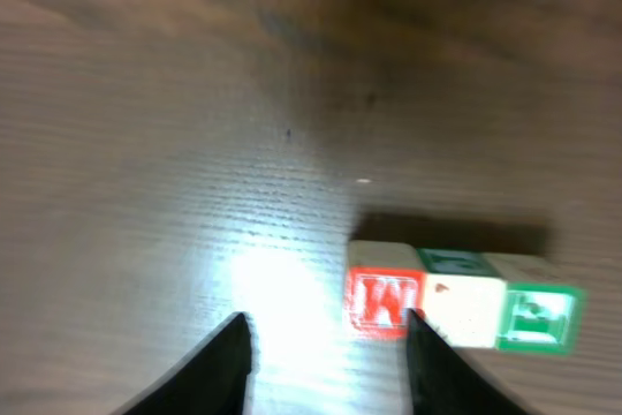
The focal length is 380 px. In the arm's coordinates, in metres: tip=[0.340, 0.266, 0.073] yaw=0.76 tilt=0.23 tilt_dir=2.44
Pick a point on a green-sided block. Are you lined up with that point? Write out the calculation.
Green-sided block: pixel (543, 309)
Spot straight below the gripper: (325, 245)
Gap right in the image ≈ 0.086 m
Gap up in the image ≈ -0.015 m
Image right, in the arm's axes = (cos(yaw), sin(yaw)) = (cos(0.76), sin(0.76)) = (0.725, 0.689)
Image up, in the arm's axes = (-sin(yaw), cos(yaw)) = (-0.689, 0.725)
Move = gap right * image right + gap up * image up = 0.086 * (0.725, 0.689) + (-0.015) * (-0.689, 0.725) = (0.073, 0.048) m
Target = tip + move = (0.340, 0.266) + (0.073, 0.048) = (0.413, 0.314) m
Length of the move = sqrt(0.073^2 + 0.048^2) = 0.087 m
Lined up (within 0.02 m)? 0.087 >= 0.02, so no
